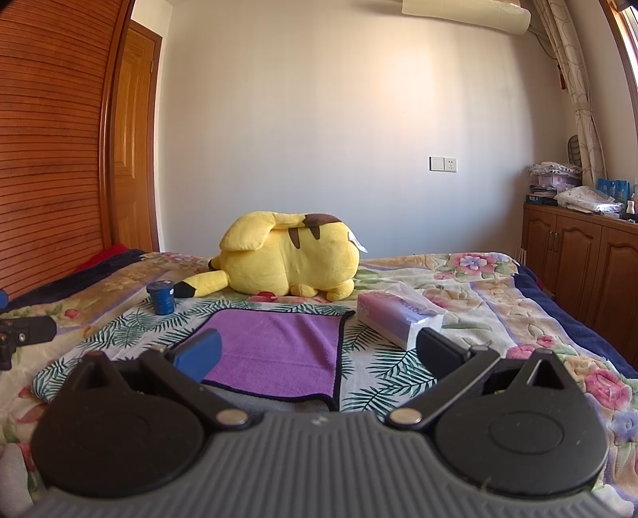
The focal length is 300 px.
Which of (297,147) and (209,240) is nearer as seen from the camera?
(297,147)

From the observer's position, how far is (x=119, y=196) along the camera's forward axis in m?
1.482

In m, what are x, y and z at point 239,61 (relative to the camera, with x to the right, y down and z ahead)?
(-0.539, -1.321, 1.567)

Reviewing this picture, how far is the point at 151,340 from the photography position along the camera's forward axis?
1.569 feet

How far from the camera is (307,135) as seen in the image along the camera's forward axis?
65.22 inches

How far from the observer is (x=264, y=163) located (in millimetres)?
1733

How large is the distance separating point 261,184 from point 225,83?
2.480 feet

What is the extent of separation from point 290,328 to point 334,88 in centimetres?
155.6

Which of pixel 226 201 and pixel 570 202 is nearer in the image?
pixel 570 202

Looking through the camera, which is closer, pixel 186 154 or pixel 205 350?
pixel 205 350

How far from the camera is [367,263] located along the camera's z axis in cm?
100.4

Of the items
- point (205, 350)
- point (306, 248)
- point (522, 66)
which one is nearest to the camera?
point (205, 350)

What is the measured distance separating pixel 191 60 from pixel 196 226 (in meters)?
1.232

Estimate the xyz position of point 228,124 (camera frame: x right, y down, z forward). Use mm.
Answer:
(-592, -883, 1690)

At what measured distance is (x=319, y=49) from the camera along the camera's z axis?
4.921 ft

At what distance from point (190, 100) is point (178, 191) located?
2.145ft

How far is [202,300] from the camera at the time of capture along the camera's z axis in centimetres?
69.2

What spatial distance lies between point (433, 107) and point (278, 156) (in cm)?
99.8

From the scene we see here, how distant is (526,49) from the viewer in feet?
4.128

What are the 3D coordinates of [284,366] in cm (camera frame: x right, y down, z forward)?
(-5.5, 15.9, 42.6)

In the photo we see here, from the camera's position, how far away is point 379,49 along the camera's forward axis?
1457 millimetres

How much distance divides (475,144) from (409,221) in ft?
2.156

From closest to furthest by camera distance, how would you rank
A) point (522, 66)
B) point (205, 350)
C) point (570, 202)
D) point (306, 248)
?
point (205, 350)
point (306, 248)
point (570, 202)
point (522, 66)
